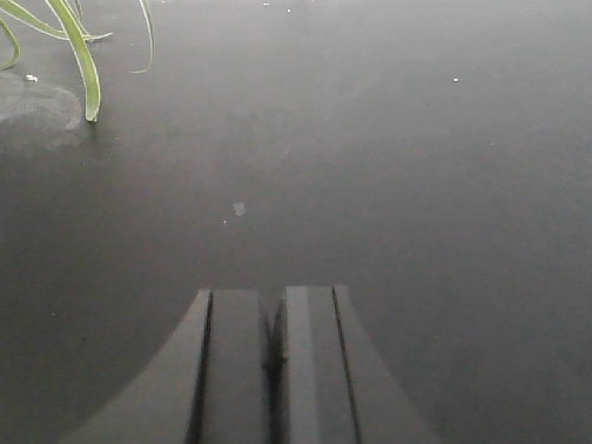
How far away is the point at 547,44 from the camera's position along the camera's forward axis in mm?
602

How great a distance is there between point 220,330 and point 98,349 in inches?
8.16

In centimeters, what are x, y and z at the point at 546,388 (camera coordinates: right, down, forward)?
(11.4, 7.5, 27.6)

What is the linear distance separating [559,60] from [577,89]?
0.065 meters

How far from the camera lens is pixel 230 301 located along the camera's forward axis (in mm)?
111

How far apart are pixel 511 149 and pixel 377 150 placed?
99mm

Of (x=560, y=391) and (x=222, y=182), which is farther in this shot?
(x=222, y=182)

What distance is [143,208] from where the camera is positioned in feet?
1.238

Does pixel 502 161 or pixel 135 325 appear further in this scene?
pixel 502 161

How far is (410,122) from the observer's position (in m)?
0.471

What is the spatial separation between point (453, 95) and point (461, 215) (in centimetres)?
17.4

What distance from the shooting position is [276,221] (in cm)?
36.9

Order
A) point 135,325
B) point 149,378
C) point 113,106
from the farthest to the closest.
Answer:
point 113,106, point 135,325, point 149,378

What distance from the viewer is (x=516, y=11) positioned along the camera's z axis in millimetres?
683

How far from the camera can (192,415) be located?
8.0cm

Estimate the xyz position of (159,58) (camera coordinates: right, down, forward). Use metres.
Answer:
(-0.139, -0.167, 0.574)

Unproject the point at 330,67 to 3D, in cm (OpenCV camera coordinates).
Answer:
(3.4, -15.1, 55.7)

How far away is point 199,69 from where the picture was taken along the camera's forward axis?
0.551 m

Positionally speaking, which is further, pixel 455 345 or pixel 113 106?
pixel 113 106

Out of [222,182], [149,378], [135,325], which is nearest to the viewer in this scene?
[149,378]

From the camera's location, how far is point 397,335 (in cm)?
29.8

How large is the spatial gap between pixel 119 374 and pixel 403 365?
0.135 metres

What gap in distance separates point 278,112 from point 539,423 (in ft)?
1.012
